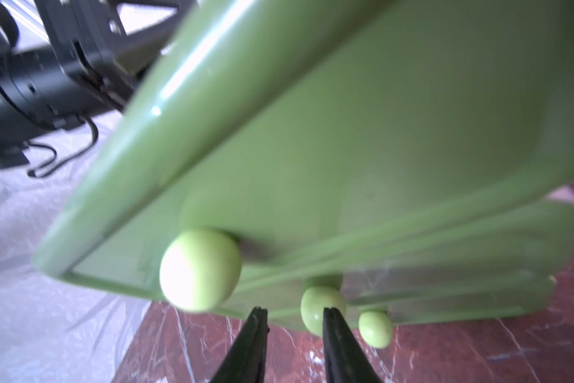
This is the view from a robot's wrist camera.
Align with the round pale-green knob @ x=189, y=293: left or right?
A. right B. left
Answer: B
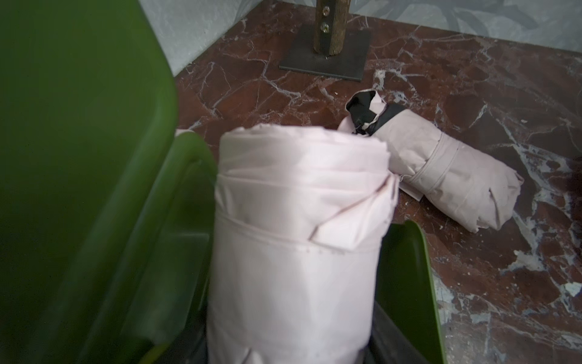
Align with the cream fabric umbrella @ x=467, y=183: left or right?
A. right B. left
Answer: A
